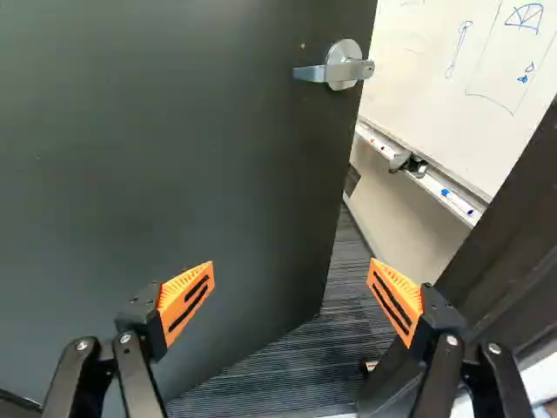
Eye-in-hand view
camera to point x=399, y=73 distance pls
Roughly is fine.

~89 cm.

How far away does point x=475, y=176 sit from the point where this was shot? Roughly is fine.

~61 cm.

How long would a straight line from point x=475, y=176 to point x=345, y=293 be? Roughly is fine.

~79 cm.

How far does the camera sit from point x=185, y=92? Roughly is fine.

~31 cm.

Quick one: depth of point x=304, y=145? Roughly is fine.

~46 cm.

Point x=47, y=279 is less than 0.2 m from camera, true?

No.

